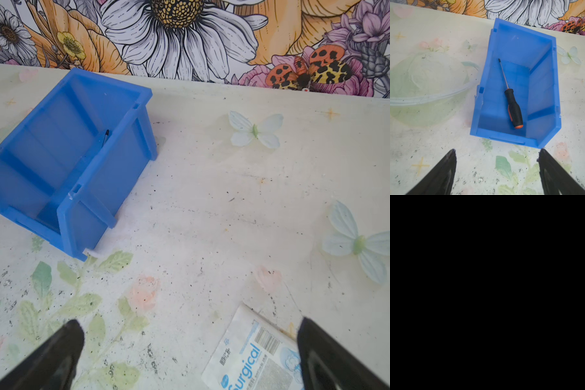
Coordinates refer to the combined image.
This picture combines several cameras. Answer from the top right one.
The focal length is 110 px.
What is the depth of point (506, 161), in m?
0.258
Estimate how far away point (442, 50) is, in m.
0.326
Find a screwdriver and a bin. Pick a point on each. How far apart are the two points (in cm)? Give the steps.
Screwdriver: pixel (512, 108), depth ≈ 27.3 cm
Bin: pixel (543, 84), depth ≈ 25.7 cm
Difference across the image ≈ 8.8 cm
Depth difference = 27.3 − 25.7 = 1.6 cm
Straight-line distance = √(difference across the image² + depth difference²) = √(8.8² + 1.6²) = 8.9 cm
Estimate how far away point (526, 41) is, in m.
0.275
